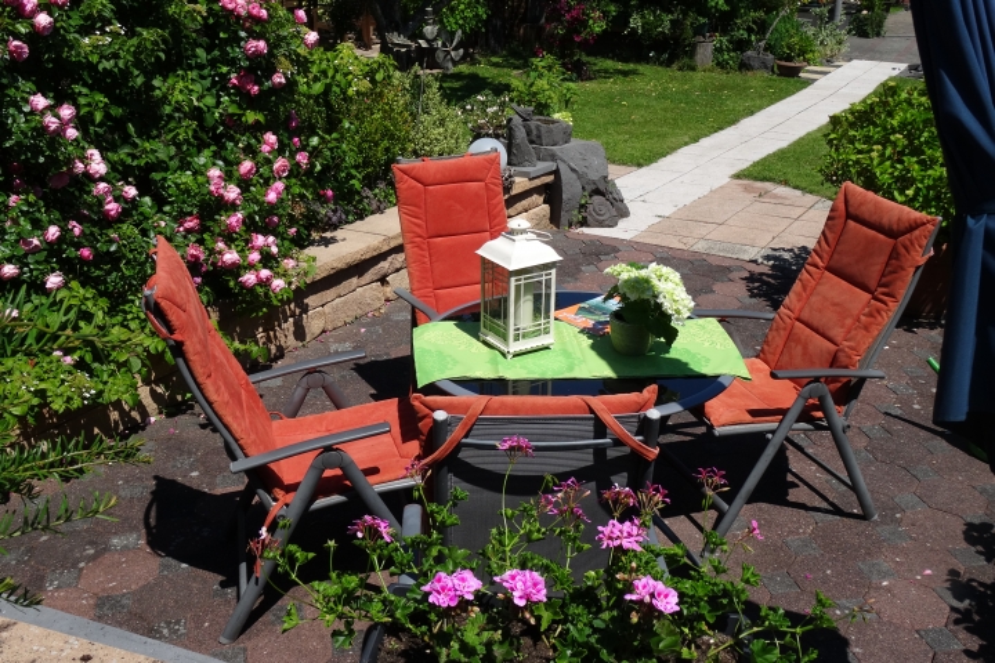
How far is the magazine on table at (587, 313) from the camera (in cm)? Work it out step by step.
Opposite edges: (555, 311), (609, 329)
True span ~ 25.0 cm
Span in pixels = sqrt((609 - 555)**2 + (329 - 311)**2) = 57 px
Focal length ~ 960 px
Depth = focal length * true span / span in pixels = 960 * 25.0 / 57 = 421.1 cm
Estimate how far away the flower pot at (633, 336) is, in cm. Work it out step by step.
Opposite edges: (617, 311), (618, 352)
True span ~ 16.1 cm
Span in pixels = sqrt((618 - 617)**2 + (352 - 311)**2) = 41 px
Depth = focal length * true span / span in pixels = 960 * 16.1 / 41 = 377.0 cm
